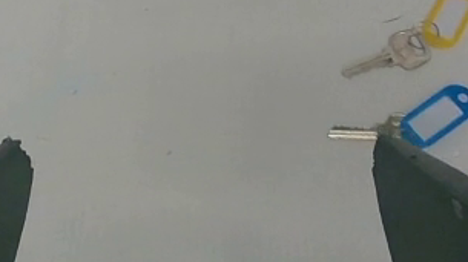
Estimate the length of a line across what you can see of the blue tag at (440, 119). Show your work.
True size: about 2.2 cm
Opposite edges: (426, 99), (450, 132)
Size in pixels = sqrt((450 - 426)^2 + (132 - 99)^2) = 41 px
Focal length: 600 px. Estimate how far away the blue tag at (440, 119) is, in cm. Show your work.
Distance = focal length * true size / size in pixels = 600 * 2.2 / 41 = 32.2 cm
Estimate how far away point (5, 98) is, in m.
0.400
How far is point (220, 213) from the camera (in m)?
0.345
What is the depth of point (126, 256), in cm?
34.6
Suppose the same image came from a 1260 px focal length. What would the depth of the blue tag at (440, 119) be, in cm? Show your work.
Distance = focal length * true size / size in pixels = 1260 * 2.2 / 41 = 67.6 cm
